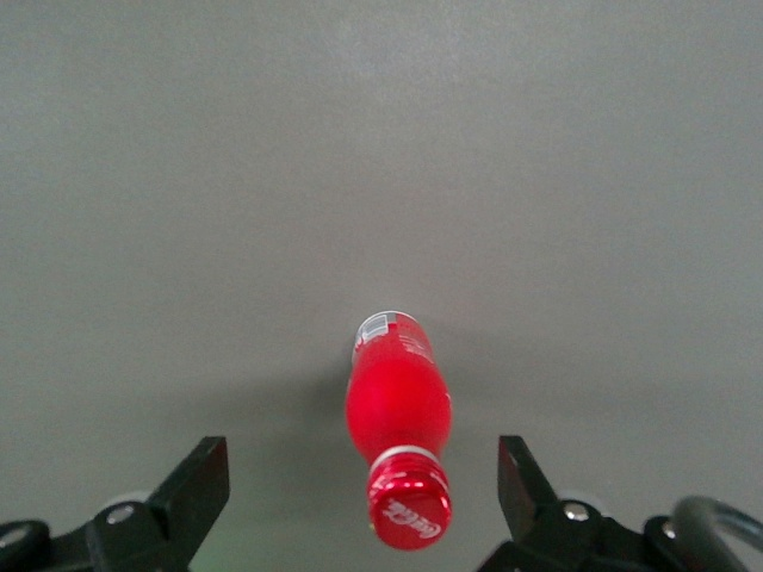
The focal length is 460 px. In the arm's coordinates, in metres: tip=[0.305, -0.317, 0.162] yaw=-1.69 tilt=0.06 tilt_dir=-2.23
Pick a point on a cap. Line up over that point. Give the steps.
Cap: pixel (409, 499)
Spot straight below the gripper: (359, 400)
Error right in the picture ≈ 0.015 m
Error up in the picture ≈ -0.007 m
Picture right, in the arm's axes = (cos(yaw), sin(yaw)) = (cos(-1.69), sin(-1.69)) = (-0.119, -0.993)
Picture up, in the arm's axes = (-sin(yaw), cos(yaw)) = (0.993, -0.119)
Move = error right × picture right + error up × picture up = 0.015 × (-0.119, -0.993) + (-0.007) × (0.993, -0.119) = (-0.009, -0.014) m
Goal = tip + move = (0.305, -0.317) + (-0.009, -0.014) = (0.296, -0.331) m
Distance to move = √((-0.009)² + (-0.014)²) = 0.017 m
Lined up to begin with (within 0.02 m)? 0.017 < 0.02, so yes
